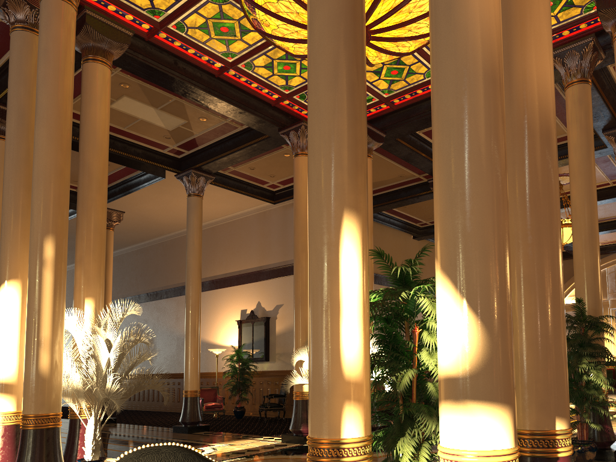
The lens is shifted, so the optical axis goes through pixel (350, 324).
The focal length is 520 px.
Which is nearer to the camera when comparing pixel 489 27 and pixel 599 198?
pixel 489 27

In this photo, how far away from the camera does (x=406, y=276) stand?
11.2 ft

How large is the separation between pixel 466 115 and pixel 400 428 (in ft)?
5.98

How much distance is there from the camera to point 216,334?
55.1ft

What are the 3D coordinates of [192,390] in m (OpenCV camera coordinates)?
(-3.44, 1.47, 11.57)

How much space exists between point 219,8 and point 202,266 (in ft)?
36.6

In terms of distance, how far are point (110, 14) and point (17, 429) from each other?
555cm

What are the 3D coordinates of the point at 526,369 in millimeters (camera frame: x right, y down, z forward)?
(1010, 254, 2965)

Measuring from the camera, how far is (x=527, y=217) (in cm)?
302

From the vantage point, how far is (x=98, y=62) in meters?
6.77

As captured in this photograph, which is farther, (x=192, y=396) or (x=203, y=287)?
(x=203, y=287)

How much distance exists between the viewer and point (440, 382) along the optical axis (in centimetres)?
243

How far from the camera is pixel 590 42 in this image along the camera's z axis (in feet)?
24.2

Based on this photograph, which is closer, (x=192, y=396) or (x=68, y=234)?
(x=192, y=396)

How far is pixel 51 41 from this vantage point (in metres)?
5.55

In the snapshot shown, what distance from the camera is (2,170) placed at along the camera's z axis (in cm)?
888

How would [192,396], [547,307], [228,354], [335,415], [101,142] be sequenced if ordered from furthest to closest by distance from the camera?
1. [228,354]
2. [192,396]
3. [101,142]
4. [547,307]
5. [335,415]

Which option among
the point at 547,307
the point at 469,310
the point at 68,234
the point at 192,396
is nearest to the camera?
the point at 469,310

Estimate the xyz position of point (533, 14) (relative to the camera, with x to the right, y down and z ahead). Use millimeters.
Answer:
(1076, -1849, 3120)

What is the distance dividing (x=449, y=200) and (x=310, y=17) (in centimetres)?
156

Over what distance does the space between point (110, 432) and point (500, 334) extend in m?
11.7

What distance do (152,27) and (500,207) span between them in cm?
714

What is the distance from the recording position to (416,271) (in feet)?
11.3
